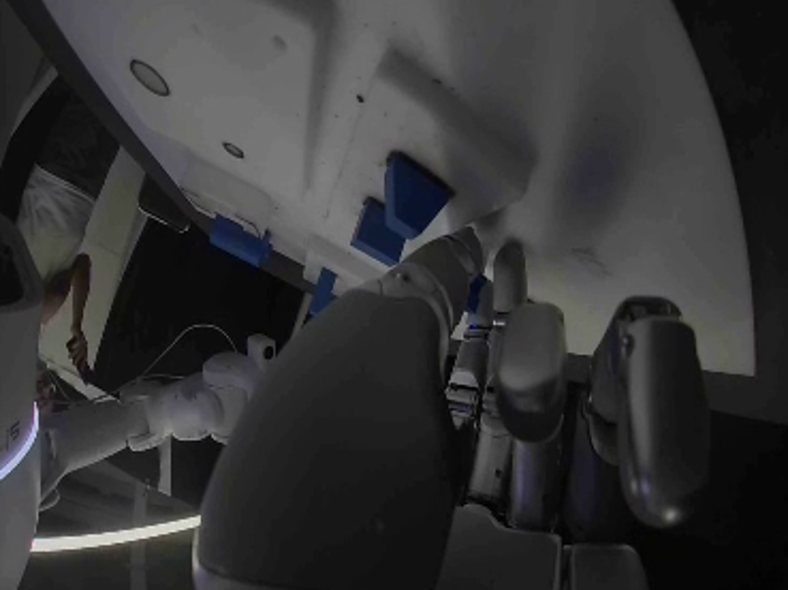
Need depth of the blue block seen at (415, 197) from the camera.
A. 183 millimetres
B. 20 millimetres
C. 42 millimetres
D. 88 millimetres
D
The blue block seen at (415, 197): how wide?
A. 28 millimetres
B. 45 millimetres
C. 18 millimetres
C
